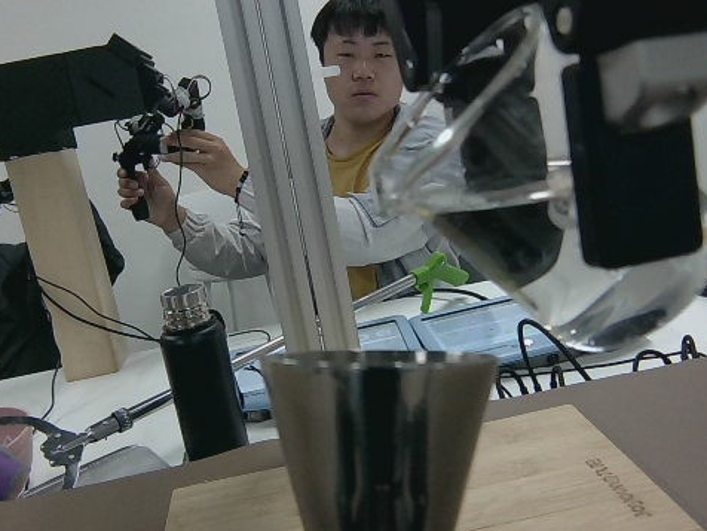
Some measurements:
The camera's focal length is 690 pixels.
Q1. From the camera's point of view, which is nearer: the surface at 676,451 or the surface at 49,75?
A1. surface at 676,451

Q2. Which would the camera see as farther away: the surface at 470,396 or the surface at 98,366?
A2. surface at 98,366

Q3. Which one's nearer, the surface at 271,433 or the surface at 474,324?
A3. surface at 271,433

